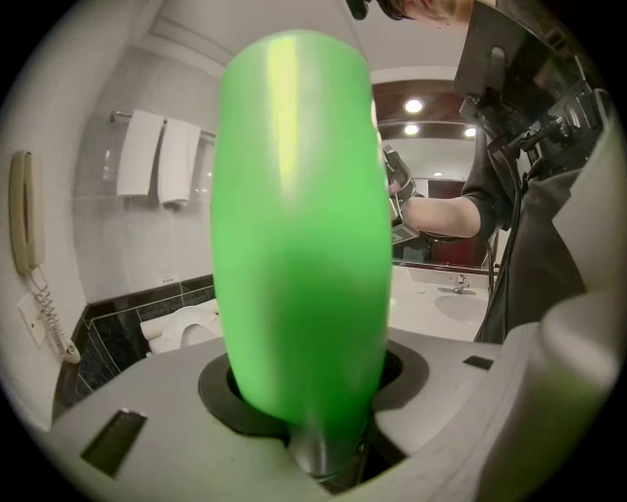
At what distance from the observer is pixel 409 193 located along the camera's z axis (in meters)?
0.170

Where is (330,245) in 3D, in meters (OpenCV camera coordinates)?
(0.006, 0.000, 0.046)

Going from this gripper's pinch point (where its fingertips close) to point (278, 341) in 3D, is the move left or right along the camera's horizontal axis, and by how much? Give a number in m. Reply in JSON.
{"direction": "left", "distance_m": 0.020}

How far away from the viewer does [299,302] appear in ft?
0.148

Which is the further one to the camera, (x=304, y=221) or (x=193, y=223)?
(x=193, y=223)

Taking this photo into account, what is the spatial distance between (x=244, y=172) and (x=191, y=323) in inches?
26.74

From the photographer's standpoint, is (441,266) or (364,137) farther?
(441,266)

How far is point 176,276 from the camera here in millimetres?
556

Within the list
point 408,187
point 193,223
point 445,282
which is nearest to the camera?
point 408,187

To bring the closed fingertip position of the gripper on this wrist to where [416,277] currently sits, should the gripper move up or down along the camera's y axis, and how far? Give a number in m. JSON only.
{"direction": "down", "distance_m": 0.169}

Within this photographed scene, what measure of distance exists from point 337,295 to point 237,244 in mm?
38

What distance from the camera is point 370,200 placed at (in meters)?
0.052

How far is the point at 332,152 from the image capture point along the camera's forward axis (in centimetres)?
4.6

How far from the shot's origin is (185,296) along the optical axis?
0.592 m

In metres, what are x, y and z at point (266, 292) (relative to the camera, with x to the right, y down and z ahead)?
(-0.014, 0.015, 0.045)

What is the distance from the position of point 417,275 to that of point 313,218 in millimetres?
1121

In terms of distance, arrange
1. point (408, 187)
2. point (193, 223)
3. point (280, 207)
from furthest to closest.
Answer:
1. point (193, 223)
2. point (408, 187)
3. point (280, 207)

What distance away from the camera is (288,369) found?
0.152 ft

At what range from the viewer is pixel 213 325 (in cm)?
51.2

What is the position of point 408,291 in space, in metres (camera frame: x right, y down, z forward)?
(0.570, 0.273, 0.757)

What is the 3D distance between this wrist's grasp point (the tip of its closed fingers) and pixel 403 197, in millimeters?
175

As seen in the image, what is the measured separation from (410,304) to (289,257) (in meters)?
0.833

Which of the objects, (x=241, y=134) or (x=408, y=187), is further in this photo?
(x=408, y=187)

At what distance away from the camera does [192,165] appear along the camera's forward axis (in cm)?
51.3

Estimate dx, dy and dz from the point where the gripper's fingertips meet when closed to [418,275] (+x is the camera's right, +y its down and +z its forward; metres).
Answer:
(0.727, 0.149, 0.757)

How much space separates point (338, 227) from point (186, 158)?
0.792 meters

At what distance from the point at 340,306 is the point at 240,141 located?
7.1cm
